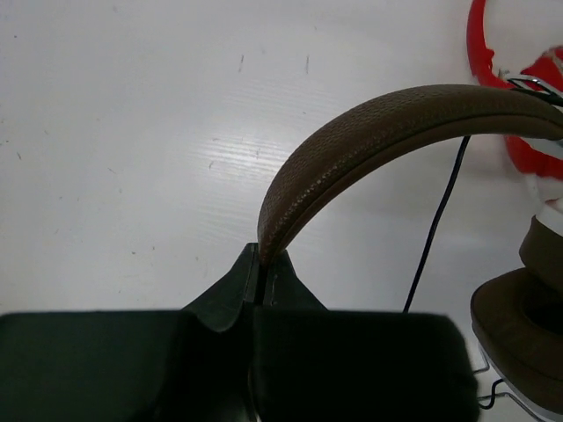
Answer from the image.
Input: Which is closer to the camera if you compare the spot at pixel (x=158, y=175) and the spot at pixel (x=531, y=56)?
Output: spot at pixel (x=531, y=56)
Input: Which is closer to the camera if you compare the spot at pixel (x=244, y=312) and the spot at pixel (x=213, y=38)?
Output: spot at pixel (x=244, y=312)
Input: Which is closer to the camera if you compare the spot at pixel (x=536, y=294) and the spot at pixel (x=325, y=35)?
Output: spot at pixel (x=536, y=294)
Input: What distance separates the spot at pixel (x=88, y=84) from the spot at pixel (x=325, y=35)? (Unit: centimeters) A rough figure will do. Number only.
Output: 26
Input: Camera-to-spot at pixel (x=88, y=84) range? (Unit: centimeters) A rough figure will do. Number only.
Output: 37
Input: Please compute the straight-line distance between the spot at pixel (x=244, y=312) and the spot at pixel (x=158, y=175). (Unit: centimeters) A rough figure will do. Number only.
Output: 31
